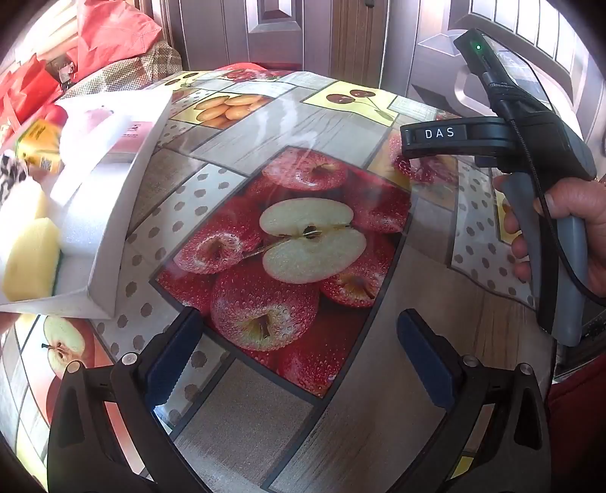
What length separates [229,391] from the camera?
88mm

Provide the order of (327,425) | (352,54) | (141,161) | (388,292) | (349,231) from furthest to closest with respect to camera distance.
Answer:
(352,54)
(141,161)
(349,231)
(388,292)
(327,425)

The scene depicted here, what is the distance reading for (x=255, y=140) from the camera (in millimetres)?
200

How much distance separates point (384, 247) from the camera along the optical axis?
13.3 centimetres

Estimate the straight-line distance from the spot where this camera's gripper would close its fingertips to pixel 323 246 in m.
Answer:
0.038

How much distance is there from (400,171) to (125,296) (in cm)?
22.1

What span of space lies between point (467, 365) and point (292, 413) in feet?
0.245

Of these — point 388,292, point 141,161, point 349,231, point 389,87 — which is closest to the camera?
point 388,292

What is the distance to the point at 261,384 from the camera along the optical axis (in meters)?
0.092

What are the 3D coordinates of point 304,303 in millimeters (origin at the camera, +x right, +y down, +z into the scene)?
(2, 27, 114)

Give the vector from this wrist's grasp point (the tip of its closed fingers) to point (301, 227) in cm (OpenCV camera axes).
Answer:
(0.1, -4.7, 0.9)

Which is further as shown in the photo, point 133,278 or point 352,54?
point 352,54

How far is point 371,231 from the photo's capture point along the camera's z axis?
139 mm

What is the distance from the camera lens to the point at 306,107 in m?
0.243

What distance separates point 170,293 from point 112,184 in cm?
14.3

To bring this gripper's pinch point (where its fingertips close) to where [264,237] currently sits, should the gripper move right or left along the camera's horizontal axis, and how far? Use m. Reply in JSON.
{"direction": "left", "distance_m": 0.021}

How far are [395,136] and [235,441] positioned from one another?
27.3 cm

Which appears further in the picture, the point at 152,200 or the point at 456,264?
the point at 152,200

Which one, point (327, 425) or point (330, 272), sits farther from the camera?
point (330, 272)

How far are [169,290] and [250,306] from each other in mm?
49

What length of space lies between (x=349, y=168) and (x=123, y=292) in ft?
0.598

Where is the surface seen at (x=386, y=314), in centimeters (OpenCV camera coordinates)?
(4.4, 3.3, 11.0)

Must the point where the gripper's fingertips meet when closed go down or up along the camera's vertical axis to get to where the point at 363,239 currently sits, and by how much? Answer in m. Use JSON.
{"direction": "up", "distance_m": 0.040}

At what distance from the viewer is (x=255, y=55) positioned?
1.870 feet

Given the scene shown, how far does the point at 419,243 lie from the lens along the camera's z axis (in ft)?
0.441

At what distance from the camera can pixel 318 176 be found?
16.6 cm

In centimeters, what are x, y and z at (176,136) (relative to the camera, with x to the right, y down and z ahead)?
(-14.1, -12.8, 21.8)
